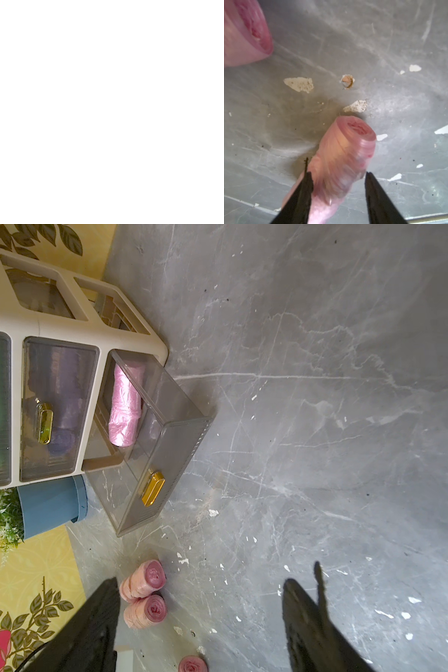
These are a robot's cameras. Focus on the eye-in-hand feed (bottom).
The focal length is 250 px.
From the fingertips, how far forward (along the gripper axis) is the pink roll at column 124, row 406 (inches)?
About 10.1 in.
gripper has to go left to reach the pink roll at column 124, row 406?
Yes.
